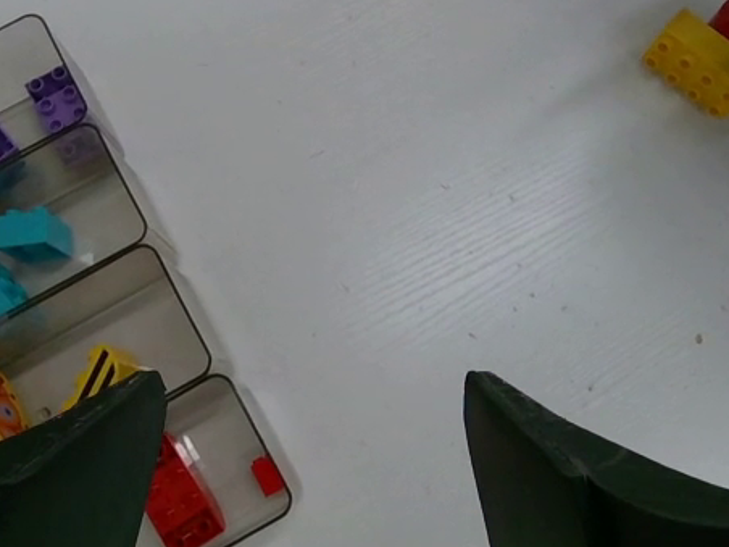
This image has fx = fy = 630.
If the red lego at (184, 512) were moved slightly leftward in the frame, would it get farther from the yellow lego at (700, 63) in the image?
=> yes
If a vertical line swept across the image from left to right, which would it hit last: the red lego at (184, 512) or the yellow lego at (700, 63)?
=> the yellow lego
